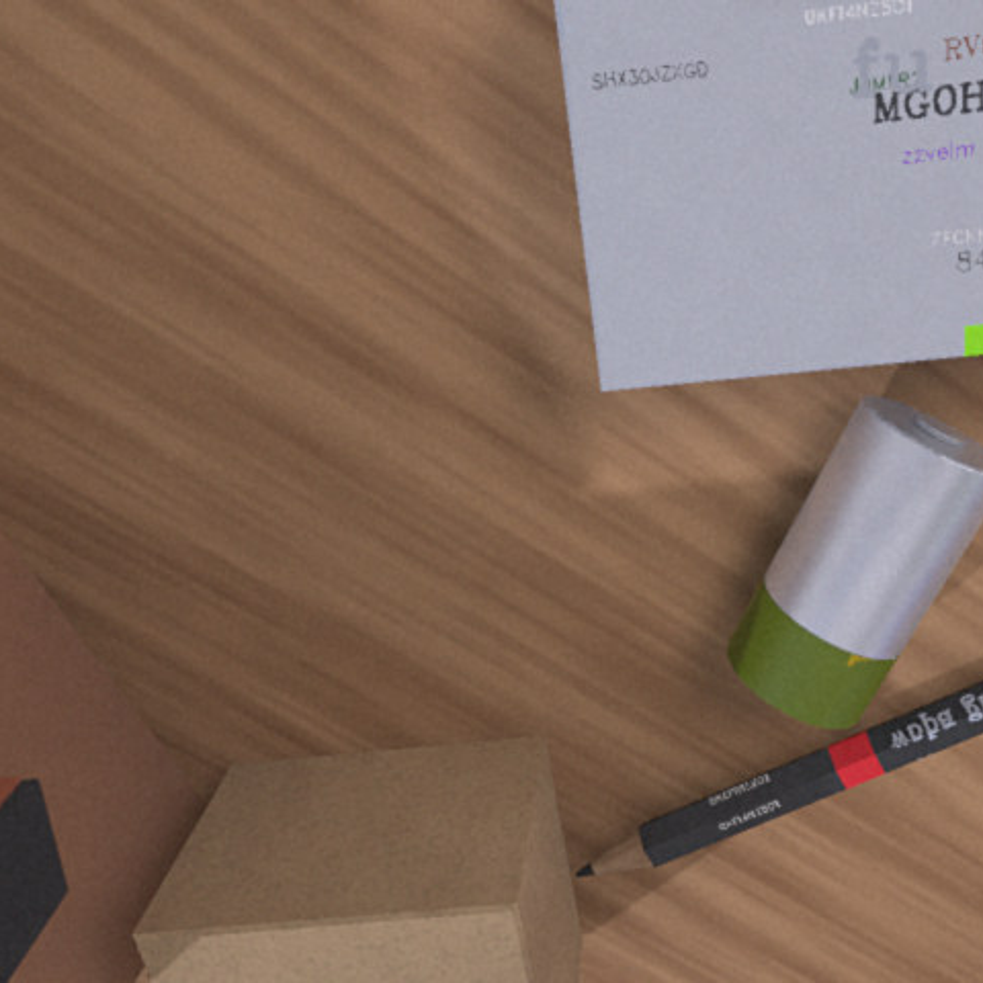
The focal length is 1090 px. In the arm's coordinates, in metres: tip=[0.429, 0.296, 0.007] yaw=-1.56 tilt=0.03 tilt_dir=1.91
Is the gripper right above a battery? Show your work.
Battery: at (863, 562)
Spot straight below the gripper: (589, 479)
Gap right in the image ≈ 0.044 m
Gap up in the image ≈ -0.004 m
Image right, in the arm's axes = (cos(yaw), sin(yaw)) = (cos(-1.56), sin(-1.56)) = (0.011, -1.000)
Image up, in the arm's axes = (-sin(yaw), cos(yaw)) = (1.000, 0.011)
Move = gap right * image right + gap up * image up = 0.044 * (0.011, -1.000) + (-0.004) * (1.000, 0.011) = (-0.004, -0.044) m
New position = tip + move = (0.429, 0.296) + (-0.004, -0.044) = (0.425, 0.252) m
Distance to move = sqrt((-0.004)^2 + (-0.044)^2) = 0.044 m
Lined up (within 0.02 m)? 0.044 >= 0.02, so no
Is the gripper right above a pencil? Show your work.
Pencil: at (959, 717)
Spot straight below the gripper: (589, 479)
Gap right in the image ≈ 0.066 m
Gap up in the image ≈ -0.044 m
Image right, in the arm's axes = (cos(yaw), sin(yaw)) = (cos(-1.56), sin(-1.56)) = (0.011, -1.000)
Image up, in the arm's axes = (-sin(yaw), cos(yaw)) = (1.000, 0.011)
Move = gap right * image right + gap up * image up = 0.066 * (0.011, -1.000) + (-0.044) * (1.000, 0.011) = (-0.043, -0.066) m
New position = tip + move = (0.429, 0.296) + (-0.043, -0.066) = (0.386, 0.230) m
Distance to move = sqrt((-0.043)^2 + (-0.066)^2) = 0.079 m
Lined up (within 0.02 m)? 0.079 >= 0.02, so no
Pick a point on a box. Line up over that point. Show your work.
Box: at (373, 873)
Spot straight below the gripper: (589, 479)
Gap right in the image ≈ -0.036 m
Gap up in the image ≈ -0.056 m
Image right, in the arm's axes = (cos(yaw), sin(yaw)) = (cos(-1.56), sin(-1.56)) = (0.011, -1.000)
Image up, in the arm's axes = (-sin(yaw), cos(yaw)) = (1.000, 0.011)
Move = gap right * image right + gap up * image up = -0.036 * (0.011, -1.000) + (-0.056) * (1.000, 0.011) = (-0.056, 0.035) m
New position = tip + move = (0.429, 0.296) + (-0.056, 0.035) = (0.373, 0.331) m
Distance to move = sqrt((-0.056)^2 + 0.035^2) = 0.066 m
Lined up before moving (within 0.02 m)? 0.066 >= 0.02, so no
